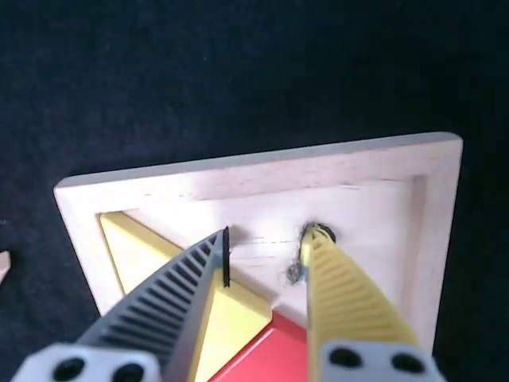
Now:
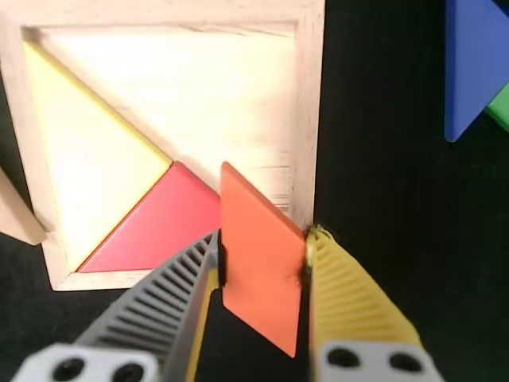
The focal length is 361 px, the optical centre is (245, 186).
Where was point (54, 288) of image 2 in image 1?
out of view
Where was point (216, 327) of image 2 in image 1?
out of view
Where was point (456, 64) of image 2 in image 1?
out of view
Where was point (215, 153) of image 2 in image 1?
hidden
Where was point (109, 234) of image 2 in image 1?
out of view
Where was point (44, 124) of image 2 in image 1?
hidden
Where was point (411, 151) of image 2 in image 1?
out of view
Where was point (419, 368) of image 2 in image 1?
on the gripper
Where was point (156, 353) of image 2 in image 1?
on the gripper
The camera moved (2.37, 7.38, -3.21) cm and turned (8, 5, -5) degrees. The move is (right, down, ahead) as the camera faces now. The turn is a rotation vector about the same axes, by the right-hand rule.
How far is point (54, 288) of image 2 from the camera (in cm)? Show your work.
In image 1: out of view, so can't triangulate
Estimated depth: about 16.5 cm
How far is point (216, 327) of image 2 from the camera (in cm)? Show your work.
In image 1: out of view, so can't triangulate
Estimated depth: about 17.9 cm
